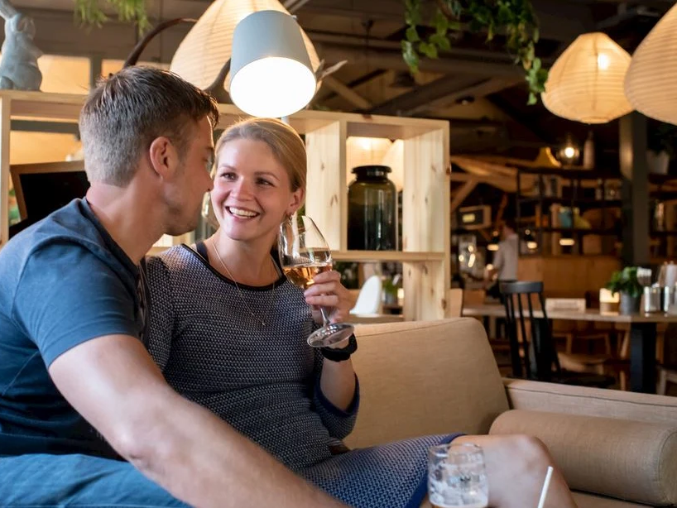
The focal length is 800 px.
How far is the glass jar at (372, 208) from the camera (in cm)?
316.6
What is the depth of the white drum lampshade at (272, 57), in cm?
243.6
